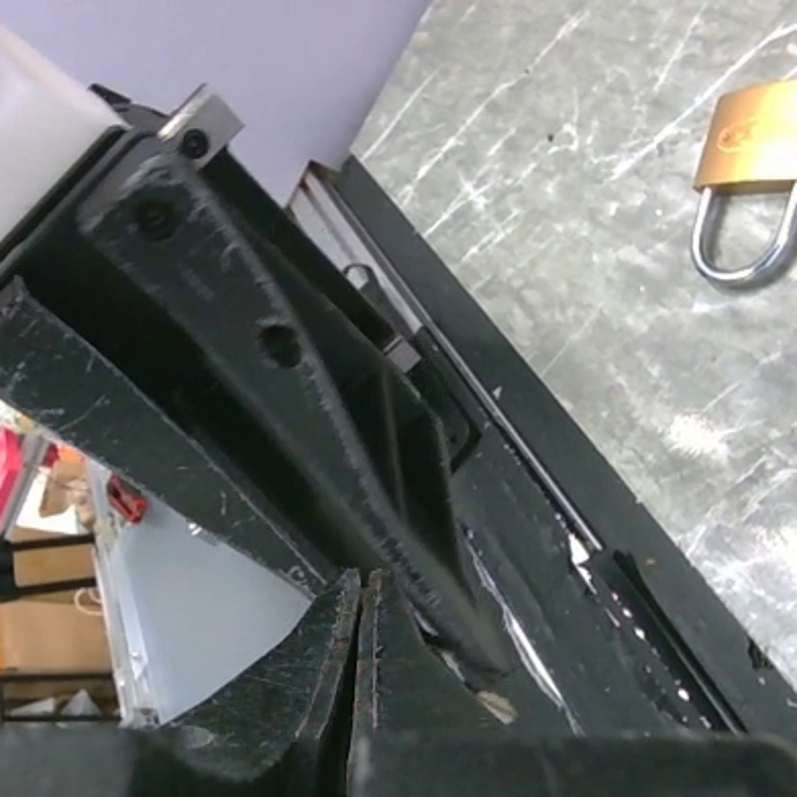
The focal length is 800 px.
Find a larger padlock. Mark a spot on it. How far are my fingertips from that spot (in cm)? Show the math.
Where the fingertips would meet: at (367, 584), depth ≈ 14.9 cm
Larger padlock: at (773, 137), depth ≈ 39.2 cm
Ahead = object depth − fingertip depth = 39.2 − 14.9 = 24.3 cm
Right of the fingertips ≈ 19.2 cm
Down from the fingertips ≈ -19.0 cm
Straight-line distance = √(ahead² + right² + down²) = √(24.3² + 19.2² + (-19.0)²) = 36.3 cm
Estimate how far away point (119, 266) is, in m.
0.150
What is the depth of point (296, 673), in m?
0.093
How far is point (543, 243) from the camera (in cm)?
52.2
